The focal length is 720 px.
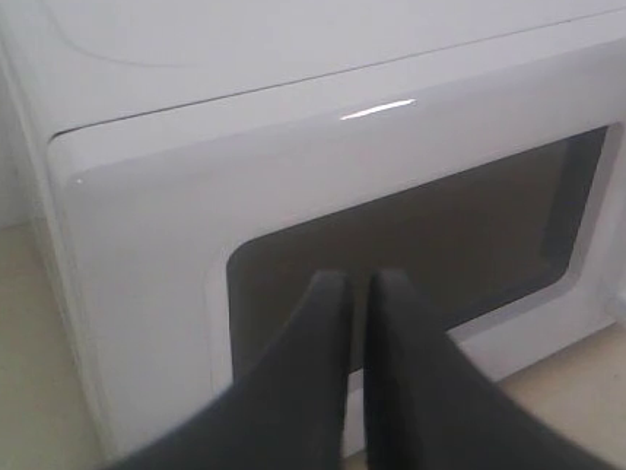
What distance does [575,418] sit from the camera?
0.47m

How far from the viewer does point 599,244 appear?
42.0 cm

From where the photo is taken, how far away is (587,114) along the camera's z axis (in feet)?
1.10

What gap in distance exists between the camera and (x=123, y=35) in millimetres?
328

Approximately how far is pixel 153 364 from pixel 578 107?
0.723 ft

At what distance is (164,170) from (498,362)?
28.8 cm

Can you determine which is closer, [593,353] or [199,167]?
[199,167]

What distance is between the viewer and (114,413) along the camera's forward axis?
1.023 ft

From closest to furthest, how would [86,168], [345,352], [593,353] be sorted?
[345,352], [86,168], [593,353]

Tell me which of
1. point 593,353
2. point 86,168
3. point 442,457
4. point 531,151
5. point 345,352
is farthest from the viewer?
point 593,353

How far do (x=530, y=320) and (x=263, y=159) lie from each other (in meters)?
0.25

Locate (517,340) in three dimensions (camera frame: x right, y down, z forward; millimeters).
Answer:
(129, 67, 455)

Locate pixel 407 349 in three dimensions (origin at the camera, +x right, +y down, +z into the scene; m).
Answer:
(0.012, 0.014, 0.090)

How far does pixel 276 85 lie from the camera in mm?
290

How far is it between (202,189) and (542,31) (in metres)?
0.17

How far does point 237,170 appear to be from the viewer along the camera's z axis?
267mm

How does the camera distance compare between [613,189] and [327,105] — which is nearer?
[327,105]

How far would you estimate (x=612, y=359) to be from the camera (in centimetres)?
50.0

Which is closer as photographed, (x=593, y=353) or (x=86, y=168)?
(x=86, y=168)

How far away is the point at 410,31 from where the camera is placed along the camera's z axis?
12.68 inches

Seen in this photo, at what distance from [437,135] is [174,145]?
0.360ft

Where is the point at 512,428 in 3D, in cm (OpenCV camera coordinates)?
(2.0, 1.9, 7.1)

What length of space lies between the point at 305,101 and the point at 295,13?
85 mm
